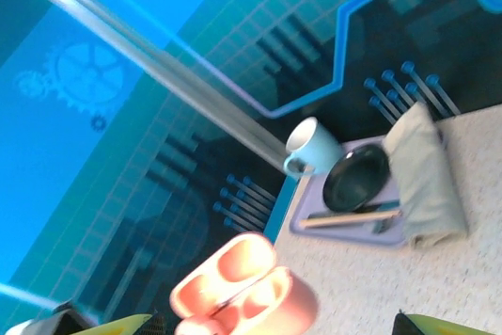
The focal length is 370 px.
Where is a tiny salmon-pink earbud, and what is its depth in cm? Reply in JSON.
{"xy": [198, 332], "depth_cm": 16.3}
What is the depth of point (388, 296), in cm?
52.2
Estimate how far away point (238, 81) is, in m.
0.758
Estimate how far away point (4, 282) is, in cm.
59.8
